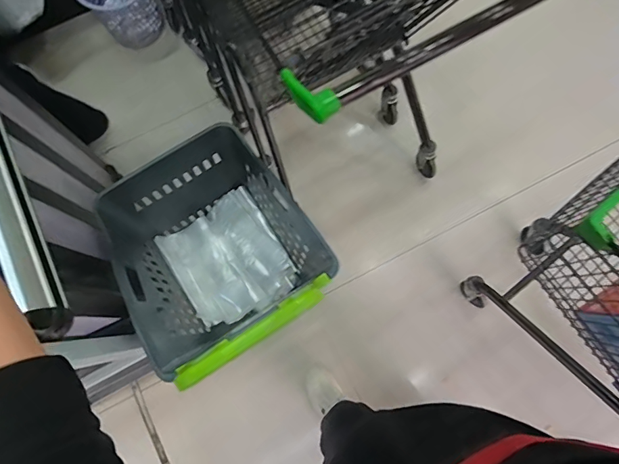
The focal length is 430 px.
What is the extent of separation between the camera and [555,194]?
165.0cm

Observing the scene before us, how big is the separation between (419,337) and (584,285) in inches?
21.47

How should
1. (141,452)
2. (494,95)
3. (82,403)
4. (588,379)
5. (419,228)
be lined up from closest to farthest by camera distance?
(82,403) → (588,379) → (141,452) → (419,228) → (494,95)

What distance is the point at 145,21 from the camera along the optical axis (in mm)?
1443

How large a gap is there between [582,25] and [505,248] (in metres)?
0.850

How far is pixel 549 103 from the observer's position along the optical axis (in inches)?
76.29

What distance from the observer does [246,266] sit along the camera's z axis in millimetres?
1208

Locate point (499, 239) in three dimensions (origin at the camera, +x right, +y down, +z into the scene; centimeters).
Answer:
(60.5, 2.3, 143.7)

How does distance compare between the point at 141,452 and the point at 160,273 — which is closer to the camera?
the point at 160,273

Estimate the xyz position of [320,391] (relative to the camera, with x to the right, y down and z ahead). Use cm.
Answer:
(2.8, 45.5, 122.9)

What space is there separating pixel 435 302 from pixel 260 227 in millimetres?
574

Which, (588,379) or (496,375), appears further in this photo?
(496,375)

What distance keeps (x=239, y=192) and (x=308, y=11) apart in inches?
20.69

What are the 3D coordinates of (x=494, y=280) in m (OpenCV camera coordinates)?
(0.582, 0.154, 1.422)

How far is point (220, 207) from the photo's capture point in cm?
127.5

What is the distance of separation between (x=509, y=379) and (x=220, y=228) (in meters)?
0.949

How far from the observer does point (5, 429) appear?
0.301 meters

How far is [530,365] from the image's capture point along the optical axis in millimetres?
1305

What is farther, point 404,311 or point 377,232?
point 377,232

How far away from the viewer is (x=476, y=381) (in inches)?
51.65

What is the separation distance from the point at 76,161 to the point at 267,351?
707 millimetres

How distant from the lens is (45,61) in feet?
4.846

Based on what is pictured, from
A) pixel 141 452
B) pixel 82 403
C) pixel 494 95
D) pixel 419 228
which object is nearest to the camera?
pixel 82 403
